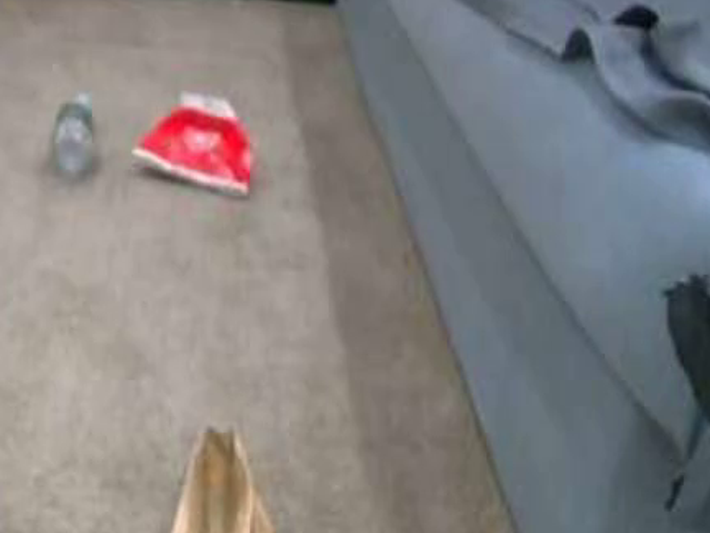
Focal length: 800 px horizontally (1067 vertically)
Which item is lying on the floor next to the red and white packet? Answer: A bottle is lying next to the red and white packet.
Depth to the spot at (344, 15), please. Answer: 1733 mm.
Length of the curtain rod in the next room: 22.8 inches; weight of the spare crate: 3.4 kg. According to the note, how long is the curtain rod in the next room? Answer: 22.8 inches
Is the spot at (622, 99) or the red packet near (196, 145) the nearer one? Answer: The spot at (622, 99).
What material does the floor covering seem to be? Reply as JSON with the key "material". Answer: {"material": "carpet"}
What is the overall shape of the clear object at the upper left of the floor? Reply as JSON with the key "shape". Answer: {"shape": "cylindrical"}
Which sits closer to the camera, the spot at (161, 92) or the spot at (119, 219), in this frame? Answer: The spot at (119, 219).
